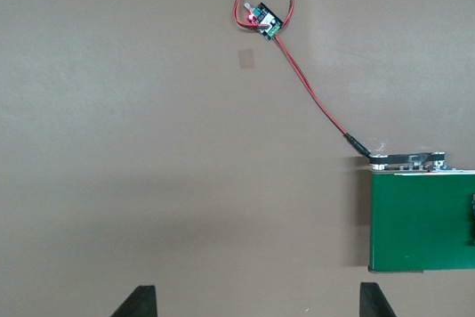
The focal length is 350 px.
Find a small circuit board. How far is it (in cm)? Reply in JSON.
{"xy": [260, 15], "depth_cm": 53.0}
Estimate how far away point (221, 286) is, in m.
0.60
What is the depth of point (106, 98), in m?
0.56
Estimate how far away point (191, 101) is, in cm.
55.6
